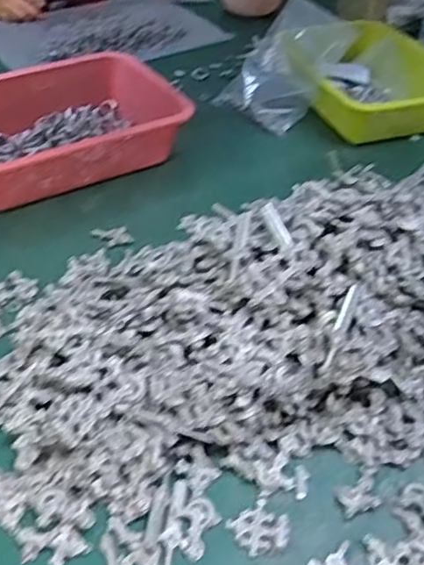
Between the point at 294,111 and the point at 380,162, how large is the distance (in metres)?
0.14

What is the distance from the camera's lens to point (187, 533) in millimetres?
458

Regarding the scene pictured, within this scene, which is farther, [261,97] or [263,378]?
[261,97]

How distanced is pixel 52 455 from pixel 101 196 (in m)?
0.39

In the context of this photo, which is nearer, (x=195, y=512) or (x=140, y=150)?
(x=195, y=512)

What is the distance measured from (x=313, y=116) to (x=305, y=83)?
4.7 centimetres

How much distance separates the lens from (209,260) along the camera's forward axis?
1.834ft

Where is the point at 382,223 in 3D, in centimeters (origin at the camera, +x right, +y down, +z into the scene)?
(14.2, -5.0, 55.9)

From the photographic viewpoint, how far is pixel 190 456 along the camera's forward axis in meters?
0.50

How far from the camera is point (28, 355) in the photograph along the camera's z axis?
0.55 metres

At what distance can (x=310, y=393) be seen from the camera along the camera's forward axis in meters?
0.52

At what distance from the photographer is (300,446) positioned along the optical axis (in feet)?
1.72

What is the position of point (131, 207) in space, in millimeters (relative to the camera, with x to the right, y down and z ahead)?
(-98, -91, 772)

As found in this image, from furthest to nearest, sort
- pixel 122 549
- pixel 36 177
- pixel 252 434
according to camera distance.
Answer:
pixel 36 177 > pixel 252 434 > pixel 122 549

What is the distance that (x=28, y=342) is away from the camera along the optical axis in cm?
55.1

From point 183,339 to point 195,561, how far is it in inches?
6.47

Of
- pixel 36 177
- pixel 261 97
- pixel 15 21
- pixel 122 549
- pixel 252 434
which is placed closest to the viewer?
pixel 122 549

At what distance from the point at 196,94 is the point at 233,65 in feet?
0.25

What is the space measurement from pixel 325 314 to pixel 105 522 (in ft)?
0.75

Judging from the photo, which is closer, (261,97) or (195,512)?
(195,512)

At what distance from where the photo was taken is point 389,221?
1.831 feet

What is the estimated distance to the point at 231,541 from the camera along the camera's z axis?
0.46 metres

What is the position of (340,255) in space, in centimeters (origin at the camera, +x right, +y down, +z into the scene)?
(10.2, -2.1, 53.0)
